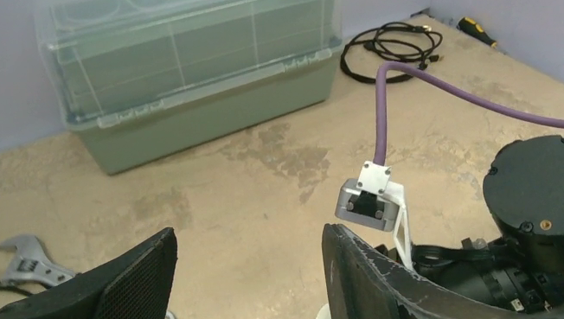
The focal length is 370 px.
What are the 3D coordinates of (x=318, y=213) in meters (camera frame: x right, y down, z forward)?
(0.049, 0.073, 0.497)

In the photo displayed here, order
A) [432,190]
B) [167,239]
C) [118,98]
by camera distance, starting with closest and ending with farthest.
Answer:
[167,239] < [118,98] < [432,190]

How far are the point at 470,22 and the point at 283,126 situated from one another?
0.566 metres

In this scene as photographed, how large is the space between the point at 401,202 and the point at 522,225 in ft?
0.253

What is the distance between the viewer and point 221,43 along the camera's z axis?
1.620 feet

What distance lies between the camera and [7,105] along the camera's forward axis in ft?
1.908

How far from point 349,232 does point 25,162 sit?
24.31 inches

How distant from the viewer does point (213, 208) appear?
0.506 metres

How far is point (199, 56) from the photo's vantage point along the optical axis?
48.9cm

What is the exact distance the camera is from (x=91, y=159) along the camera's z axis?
57.6 cm

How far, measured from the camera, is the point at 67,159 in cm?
57.7

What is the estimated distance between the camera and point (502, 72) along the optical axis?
0.736 metres

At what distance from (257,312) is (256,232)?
0.105 metres

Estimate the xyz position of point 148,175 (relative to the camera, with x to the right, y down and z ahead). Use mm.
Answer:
(-201, 23, 552)

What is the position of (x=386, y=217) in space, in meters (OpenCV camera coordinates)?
(0.069, 0.038, 0.246)

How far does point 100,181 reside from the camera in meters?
0.542

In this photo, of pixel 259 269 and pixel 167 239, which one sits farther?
pixel 259 269

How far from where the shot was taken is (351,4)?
2.705ft

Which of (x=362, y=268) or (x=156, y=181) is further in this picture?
(x=156, y=181)

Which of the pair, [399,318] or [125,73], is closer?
[399,318]

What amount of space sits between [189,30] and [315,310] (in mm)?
365

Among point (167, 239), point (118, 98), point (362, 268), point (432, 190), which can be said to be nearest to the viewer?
point (362, 268)

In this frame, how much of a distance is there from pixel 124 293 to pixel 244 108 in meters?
0.508
